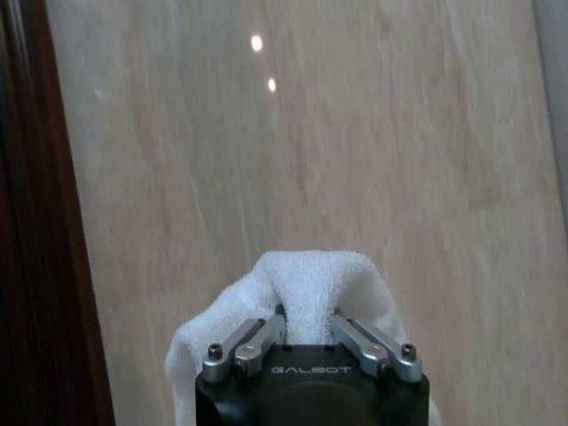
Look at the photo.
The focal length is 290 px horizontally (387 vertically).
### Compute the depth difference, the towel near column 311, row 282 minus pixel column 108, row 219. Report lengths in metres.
-0.167 m

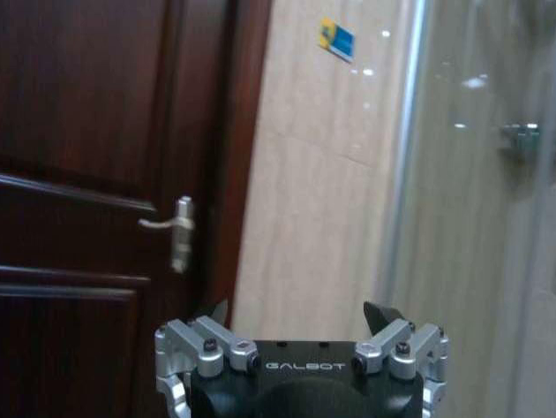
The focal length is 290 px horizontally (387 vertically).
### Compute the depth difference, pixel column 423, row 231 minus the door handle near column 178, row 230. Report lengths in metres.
0.247 m

